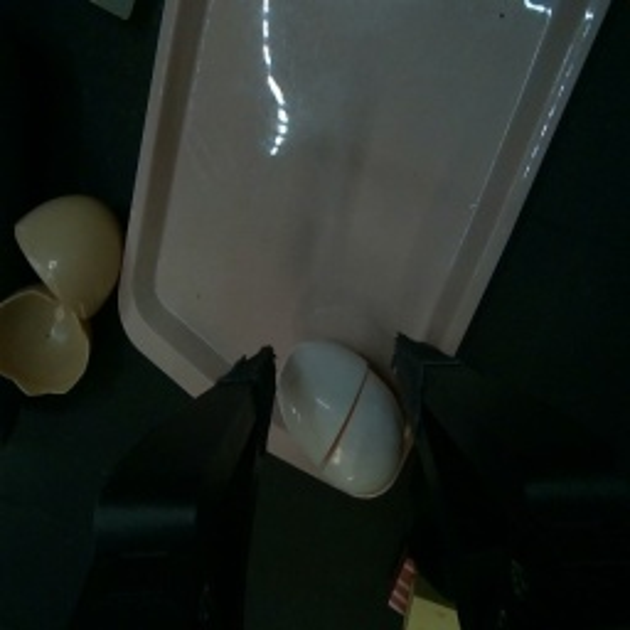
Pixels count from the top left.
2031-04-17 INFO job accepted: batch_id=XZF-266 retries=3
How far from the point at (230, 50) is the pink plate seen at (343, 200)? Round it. About 7 cm
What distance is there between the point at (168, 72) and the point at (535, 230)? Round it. About 15 cm
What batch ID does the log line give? XZF-266
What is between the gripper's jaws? A white toy egg
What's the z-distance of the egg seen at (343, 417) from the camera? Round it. About 15 cm
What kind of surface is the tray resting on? A dark, nearly black surface
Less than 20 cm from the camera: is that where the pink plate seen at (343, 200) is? Yep
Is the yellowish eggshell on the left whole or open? It is open, with its two halves apart.
